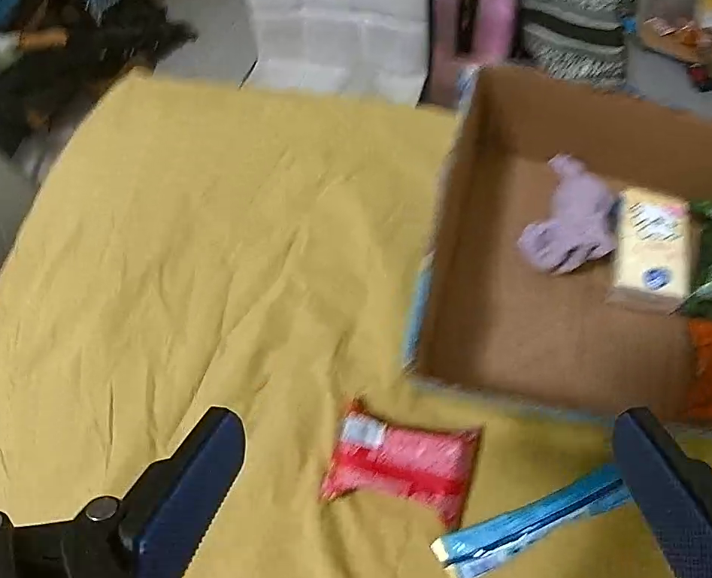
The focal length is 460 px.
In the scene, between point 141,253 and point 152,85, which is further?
point 152,85

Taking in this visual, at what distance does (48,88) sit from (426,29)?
1.565 meters

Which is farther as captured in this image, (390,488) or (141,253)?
(141,253)

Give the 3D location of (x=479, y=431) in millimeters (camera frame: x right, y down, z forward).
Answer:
(91, 109, 329)

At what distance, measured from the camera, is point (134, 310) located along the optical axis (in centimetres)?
40.1

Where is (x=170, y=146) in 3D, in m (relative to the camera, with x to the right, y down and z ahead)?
(-0.213, -0.156, 0.471)

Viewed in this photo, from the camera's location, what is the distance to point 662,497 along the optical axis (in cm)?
7.1

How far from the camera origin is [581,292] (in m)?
0.345

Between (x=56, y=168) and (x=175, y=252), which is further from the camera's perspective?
(x=56, y=168)

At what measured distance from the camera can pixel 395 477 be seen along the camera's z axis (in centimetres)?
30.9

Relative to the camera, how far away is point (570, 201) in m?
0.335

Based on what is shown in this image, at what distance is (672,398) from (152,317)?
0.456 meters

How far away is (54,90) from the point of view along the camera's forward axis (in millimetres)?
1464

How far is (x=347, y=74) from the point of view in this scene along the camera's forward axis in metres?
0.869

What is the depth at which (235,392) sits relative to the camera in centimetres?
36.4

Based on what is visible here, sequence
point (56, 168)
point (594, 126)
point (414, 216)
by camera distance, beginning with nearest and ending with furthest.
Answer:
1. point (594, 126)
2. point (414, 216)
3. point (56, 168)

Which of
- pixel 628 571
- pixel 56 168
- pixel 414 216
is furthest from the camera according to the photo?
pixel 56 168

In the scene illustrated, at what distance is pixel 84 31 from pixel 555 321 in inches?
76.21

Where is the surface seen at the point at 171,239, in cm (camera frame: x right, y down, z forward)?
(-18.2, -4.7, 42.4)

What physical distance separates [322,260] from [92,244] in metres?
0.261

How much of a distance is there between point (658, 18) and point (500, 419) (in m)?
1.085

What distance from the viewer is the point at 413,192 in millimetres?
411

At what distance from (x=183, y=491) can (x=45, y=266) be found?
48.0 centimetres
